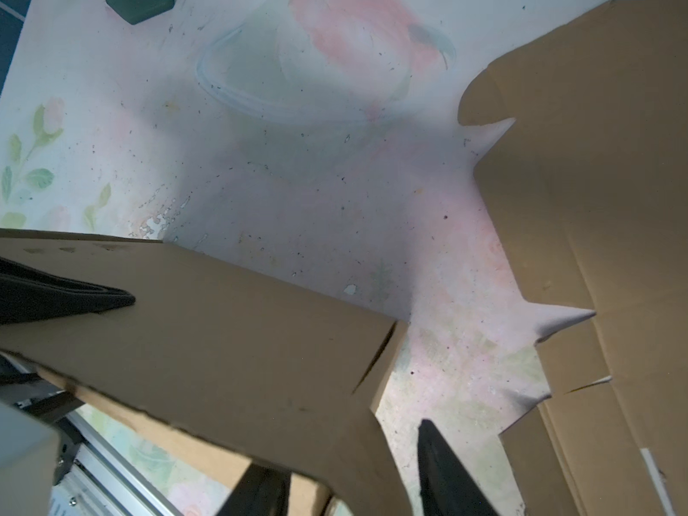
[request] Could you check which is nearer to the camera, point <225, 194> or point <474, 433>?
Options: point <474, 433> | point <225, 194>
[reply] point <474, 433>
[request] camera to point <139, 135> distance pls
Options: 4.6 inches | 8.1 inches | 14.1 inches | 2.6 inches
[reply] 14.1 inches
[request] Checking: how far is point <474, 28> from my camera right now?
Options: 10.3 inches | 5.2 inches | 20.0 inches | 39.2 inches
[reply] 10.3 inches
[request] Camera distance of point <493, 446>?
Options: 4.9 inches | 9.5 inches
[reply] 9.5 inches
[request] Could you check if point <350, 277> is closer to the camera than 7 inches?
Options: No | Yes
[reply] No
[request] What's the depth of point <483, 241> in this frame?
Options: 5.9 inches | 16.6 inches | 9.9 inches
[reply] 9.9 inches
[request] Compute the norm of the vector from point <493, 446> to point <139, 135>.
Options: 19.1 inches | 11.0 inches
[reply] 19.1 inches
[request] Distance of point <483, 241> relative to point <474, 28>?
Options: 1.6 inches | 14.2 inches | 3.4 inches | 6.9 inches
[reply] 6.9 inches
